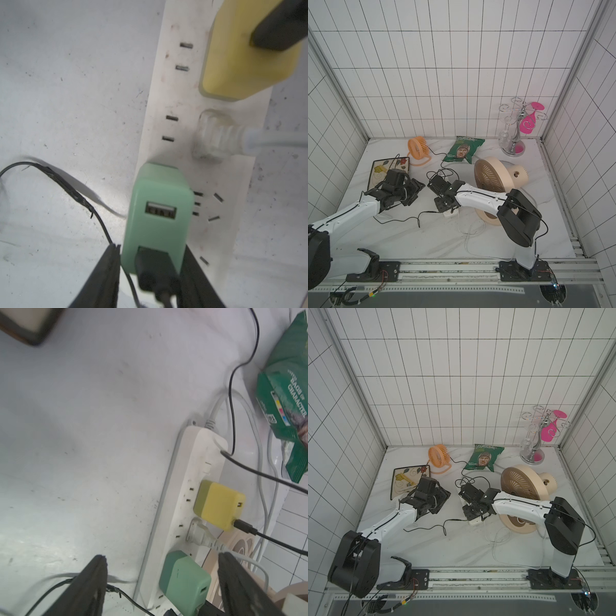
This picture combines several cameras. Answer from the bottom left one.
Alignment to the snack bag located at (296, 396), two components please: lateral and vertical. Use centimeters. Answer: right: 19.3 cm; up: 5.7 cm
The gripper tips — how far from the power strip located at (195, 467), in centimeters? Answer: 12.7 cm
Estimate the straight-line distance from the gripper tips to the yellow adapter located at (218, 506). Use centimeters. Answer: 12.5 cm
